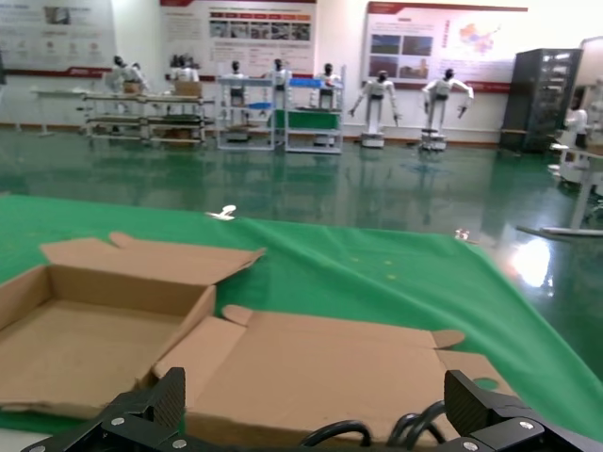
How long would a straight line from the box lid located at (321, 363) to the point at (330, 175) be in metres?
4.23 m
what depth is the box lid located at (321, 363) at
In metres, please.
0.40 m
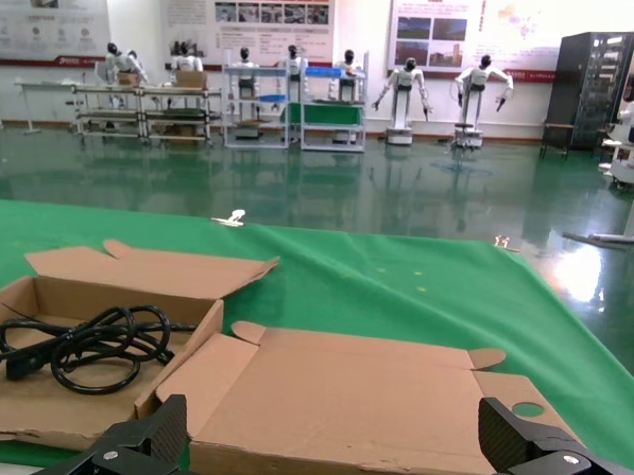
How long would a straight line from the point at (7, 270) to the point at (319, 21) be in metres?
6.04 m
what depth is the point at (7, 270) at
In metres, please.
0.64 m
